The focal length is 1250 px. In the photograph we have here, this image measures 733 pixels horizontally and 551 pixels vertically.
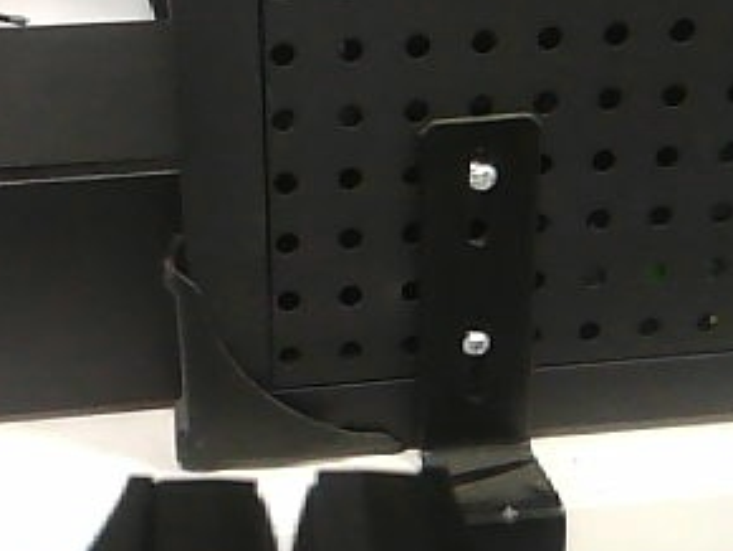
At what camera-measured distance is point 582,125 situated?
1.008 feet

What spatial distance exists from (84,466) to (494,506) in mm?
110

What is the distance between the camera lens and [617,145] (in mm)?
311

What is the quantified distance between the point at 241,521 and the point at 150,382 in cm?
25.6

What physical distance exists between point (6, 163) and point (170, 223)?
0.154 feet

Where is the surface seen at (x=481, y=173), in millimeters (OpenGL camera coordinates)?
(28, 25, -305)

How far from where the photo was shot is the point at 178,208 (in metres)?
0.333

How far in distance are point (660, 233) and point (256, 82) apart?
11.2 cm

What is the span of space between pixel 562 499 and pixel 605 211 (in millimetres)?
75

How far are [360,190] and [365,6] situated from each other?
45 millimetres

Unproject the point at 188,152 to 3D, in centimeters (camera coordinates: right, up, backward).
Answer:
(-4.2, 2.9, -29.3)

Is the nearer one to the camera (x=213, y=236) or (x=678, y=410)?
(x=213, y=236)

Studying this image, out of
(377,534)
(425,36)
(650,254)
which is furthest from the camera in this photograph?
(650,254)

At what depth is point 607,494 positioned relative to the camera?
330mm

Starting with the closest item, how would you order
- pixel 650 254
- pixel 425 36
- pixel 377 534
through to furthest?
pixel 377 534 < pixel 425 36 < pixel 650 254

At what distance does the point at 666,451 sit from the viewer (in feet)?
1.129

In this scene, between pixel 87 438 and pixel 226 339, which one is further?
pixel 87 438

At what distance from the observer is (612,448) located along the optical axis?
344mm

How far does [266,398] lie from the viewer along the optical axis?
1.059 feet

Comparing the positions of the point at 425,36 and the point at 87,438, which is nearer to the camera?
the point at 425,36

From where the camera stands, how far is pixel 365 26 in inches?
11.32

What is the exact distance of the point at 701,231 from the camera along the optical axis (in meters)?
0.325

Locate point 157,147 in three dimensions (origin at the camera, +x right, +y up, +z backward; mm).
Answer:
(-57, 35, -337)
